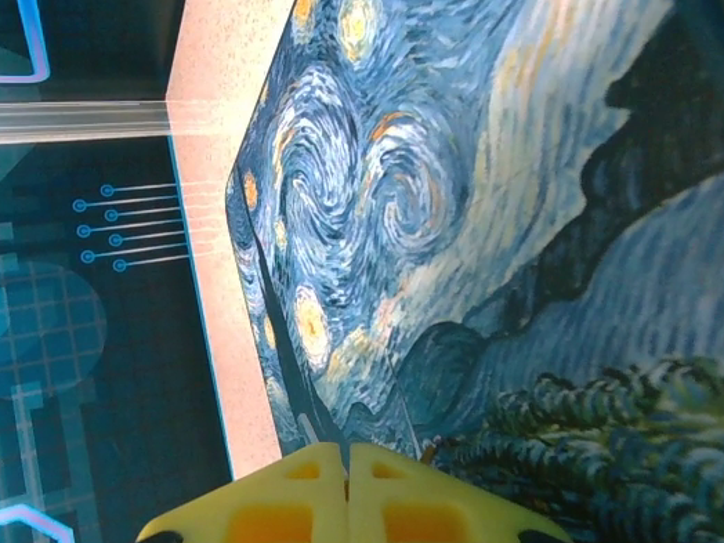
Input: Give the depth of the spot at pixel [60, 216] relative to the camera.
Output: Roughly 72.3 cm.
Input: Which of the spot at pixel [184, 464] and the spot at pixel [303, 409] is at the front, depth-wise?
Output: Should be the spot at pixel [303, 409].
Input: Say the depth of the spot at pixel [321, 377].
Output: Its depth is about 15.1 cm.
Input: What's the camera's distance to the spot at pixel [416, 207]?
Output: Roughly 10.3 cm from the viewpoint.
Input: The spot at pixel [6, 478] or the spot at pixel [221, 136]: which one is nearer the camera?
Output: The spot at pixel [221, 136] is nearer the lens.
